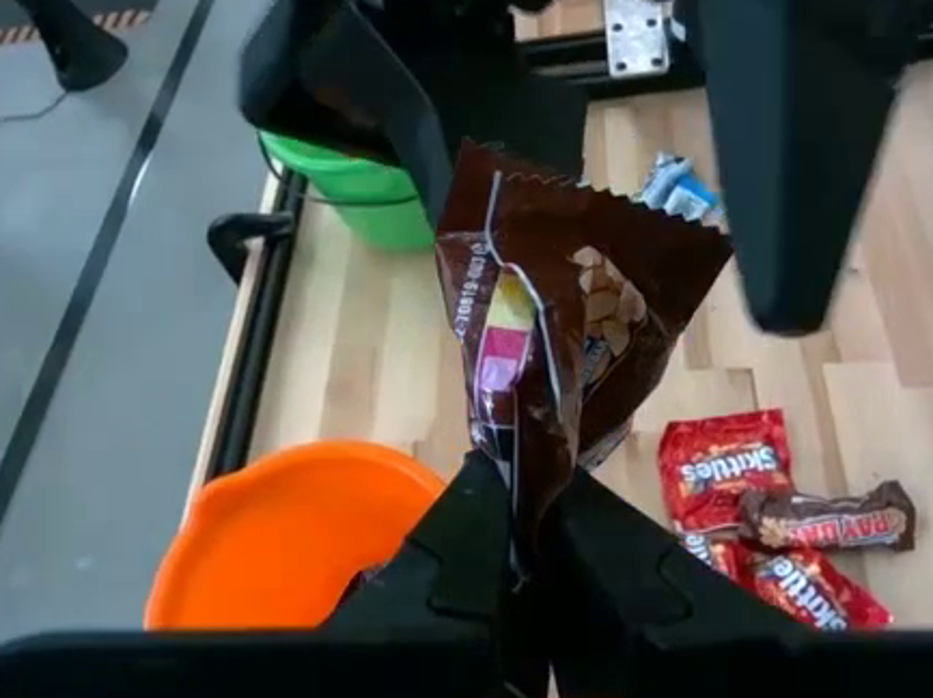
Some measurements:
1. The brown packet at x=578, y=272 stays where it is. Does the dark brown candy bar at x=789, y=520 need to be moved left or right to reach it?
left
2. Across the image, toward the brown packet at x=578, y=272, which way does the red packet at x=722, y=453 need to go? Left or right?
left
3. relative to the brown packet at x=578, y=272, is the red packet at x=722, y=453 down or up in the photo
down
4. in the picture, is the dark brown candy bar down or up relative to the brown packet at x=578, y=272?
down
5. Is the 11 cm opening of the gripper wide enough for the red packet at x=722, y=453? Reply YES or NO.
YES
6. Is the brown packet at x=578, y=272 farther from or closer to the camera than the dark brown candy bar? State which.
closer
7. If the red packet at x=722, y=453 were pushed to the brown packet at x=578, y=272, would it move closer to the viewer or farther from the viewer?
closer
